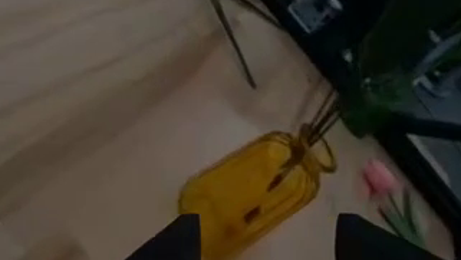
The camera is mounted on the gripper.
Question: How far back from the lens is the yellow vase?
Answer: About 12 inches from the camera.

